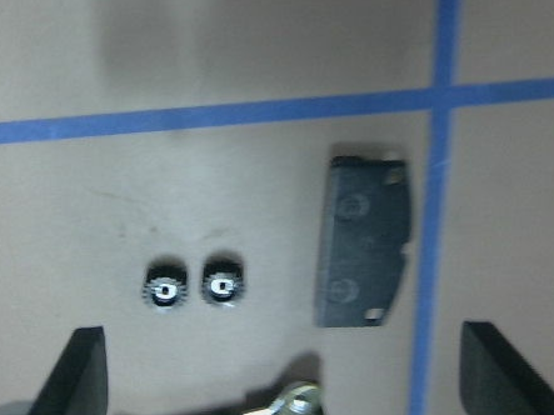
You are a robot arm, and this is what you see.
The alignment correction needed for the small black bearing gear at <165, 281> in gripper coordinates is 47 mm left and 30 mm down.
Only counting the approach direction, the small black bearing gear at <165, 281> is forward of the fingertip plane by 117 mm.
